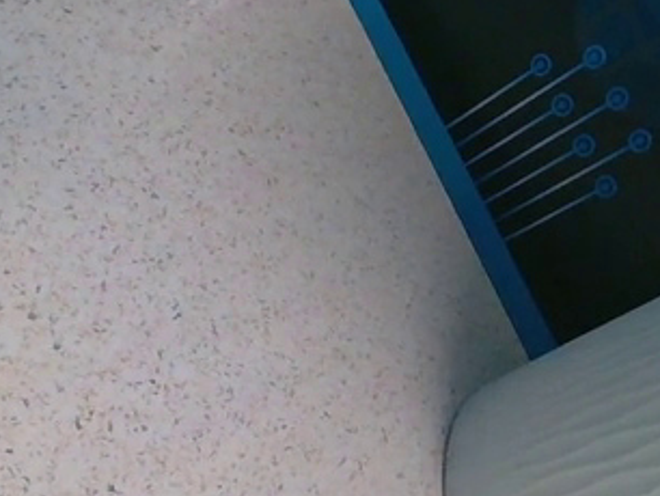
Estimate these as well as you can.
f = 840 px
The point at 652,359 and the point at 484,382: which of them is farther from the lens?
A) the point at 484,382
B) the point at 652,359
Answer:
A)
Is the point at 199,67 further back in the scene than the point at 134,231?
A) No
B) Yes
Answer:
B)
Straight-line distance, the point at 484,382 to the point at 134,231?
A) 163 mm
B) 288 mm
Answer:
B)
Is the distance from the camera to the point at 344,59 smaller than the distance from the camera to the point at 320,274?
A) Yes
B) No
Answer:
B)
